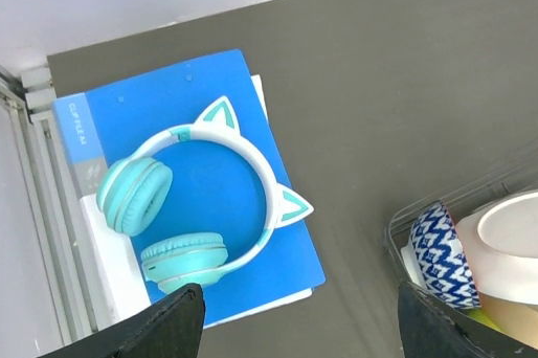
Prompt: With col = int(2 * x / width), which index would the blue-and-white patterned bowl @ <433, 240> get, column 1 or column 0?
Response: Column 1.

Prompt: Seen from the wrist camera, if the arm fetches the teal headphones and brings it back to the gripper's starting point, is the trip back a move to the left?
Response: No.

